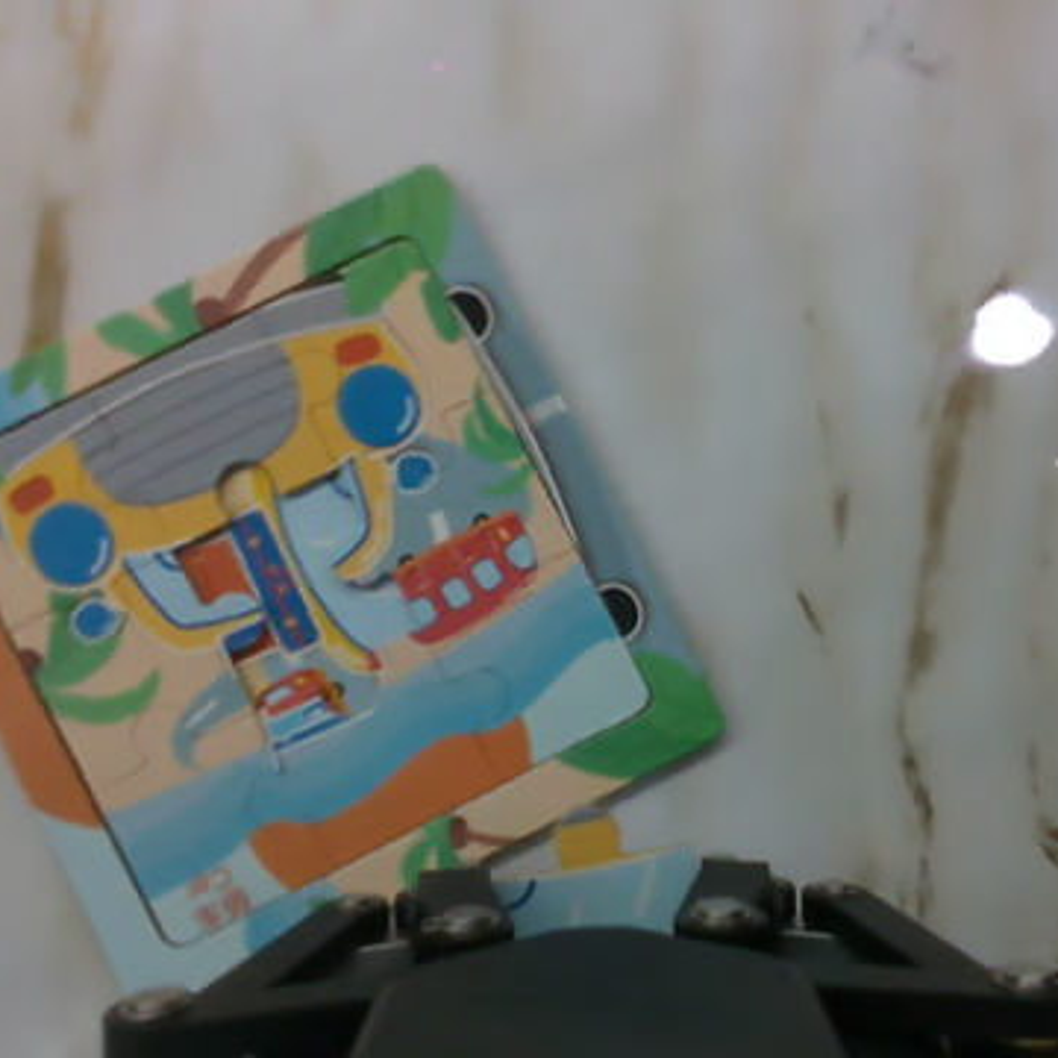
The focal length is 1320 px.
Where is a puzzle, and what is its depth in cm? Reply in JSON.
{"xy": [304, 618], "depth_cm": 29.9}
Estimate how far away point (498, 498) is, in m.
0.301
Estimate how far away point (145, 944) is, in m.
0.298
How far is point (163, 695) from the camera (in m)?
0.297
